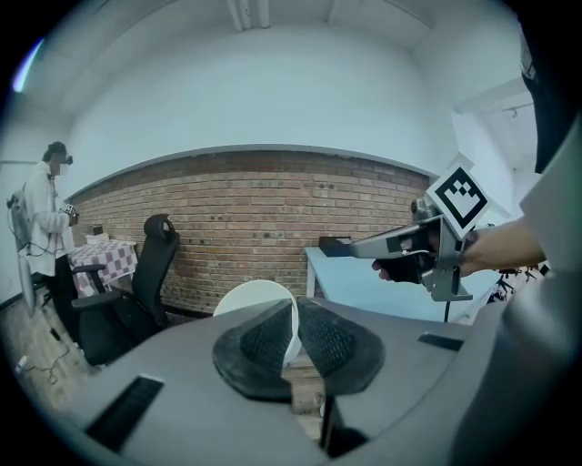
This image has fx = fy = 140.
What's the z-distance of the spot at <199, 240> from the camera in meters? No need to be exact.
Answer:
Roughly 0.94 m
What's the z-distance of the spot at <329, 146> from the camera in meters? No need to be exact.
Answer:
Roughly 0.76 m
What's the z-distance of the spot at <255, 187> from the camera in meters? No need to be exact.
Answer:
Roughly 0.91 m
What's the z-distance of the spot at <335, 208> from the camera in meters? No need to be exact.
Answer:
Roughly 0.97 m
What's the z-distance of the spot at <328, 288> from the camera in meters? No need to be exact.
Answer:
Roughly 0.49 m
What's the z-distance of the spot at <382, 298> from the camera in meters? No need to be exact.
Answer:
Roughly 0.40 m
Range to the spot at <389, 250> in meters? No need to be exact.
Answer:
Roughly 0.15 m
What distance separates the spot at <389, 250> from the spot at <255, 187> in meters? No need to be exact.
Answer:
Roughly 0.90 m
